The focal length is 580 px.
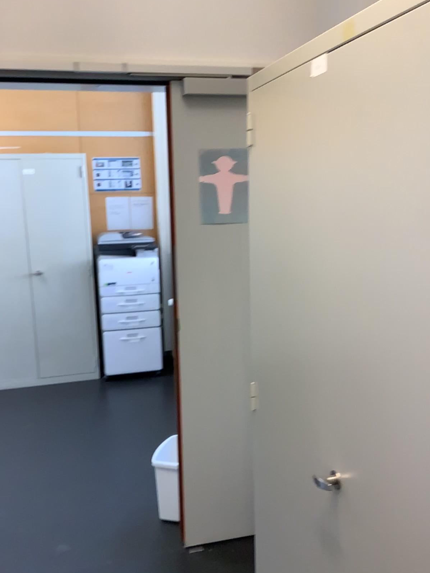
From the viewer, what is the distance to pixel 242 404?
8.48 ft

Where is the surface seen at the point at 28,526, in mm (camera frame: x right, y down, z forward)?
(-897, 1155, 2750)

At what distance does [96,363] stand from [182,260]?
9.20 ft

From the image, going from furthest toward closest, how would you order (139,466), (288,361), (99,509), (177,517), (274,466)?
(139,466), (99,509), (177,517), (274,466), (288,361)

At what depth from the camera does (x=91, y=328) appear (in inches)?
192

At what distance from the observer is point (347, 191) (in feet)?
3.73

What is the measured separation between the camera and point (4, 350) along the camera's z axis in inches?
186

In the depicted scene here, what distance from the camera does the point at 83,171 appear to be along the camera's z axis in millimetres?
4682

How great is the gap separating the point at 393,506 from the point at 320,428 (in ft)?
1.17

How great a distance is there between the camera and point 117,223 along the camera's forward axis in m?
4.90

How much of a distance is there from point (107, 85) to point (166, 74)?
23 cm

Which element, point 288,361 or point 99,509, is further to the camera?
point 99,509

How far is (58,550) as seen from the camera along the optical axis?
2.56 meters

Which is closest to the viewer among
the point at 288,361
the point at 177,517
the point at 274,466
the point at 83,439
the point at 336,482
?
the point at 336,482

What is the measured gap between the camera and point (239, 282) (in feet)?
8.05

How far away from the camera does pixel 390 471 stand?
3.39ft

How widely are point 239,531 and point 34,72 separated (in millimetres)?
2139

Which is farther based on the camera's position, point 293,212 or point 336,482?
point 293,212

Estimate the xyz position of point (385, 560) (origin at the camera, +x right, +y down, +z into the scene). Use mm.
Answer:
(320, 515, 1078)

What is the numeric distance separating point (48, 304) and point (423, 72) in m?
4.27

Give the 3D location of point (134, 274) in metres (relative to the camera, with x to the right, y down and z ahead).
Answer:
(-0.67, -0.10, 4.81)

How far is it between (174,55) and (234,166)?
1.59ft

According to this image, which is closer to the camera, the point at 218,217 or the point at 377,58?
the point at 377,58
